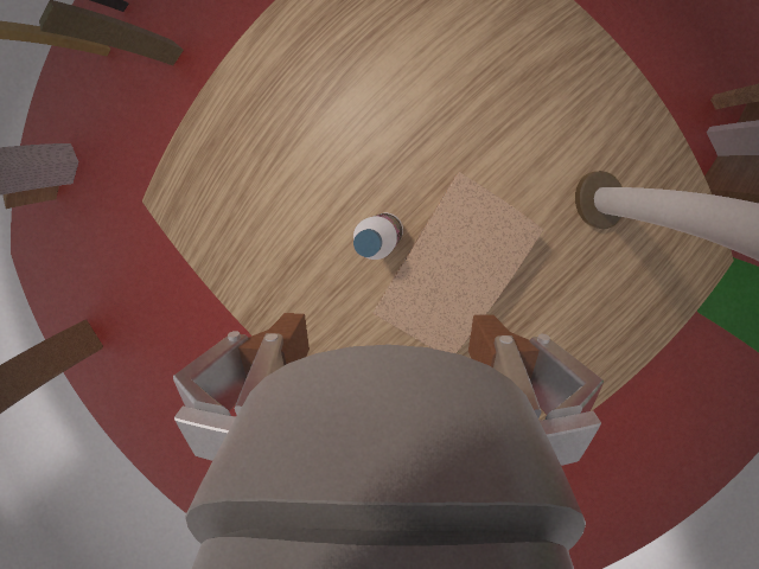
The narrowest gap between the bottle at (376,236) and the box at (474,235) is 2 cm.
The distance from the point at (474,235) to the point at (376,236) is 13 cm.
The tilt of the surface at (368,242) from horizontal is 0 deg.
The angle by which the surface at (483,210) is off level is 0 deg.
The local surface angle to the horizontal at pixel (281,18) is 0 deg.
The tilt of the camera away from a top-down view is 20 deg.
